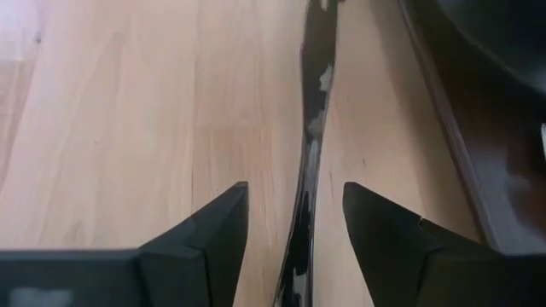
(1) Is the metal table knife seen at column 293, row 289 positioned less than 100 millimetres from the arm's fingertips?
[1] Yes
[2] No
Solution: 1
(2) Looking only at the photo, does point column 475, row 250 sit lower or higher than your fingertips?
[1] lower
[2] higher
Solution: 1
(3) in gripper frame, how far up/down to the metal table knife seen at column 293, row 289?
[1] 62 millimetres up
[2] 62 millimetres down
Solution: 2
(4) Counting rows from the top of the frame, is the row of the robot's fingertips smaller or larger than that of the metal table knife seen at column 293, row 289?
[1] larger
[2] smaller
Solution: 2
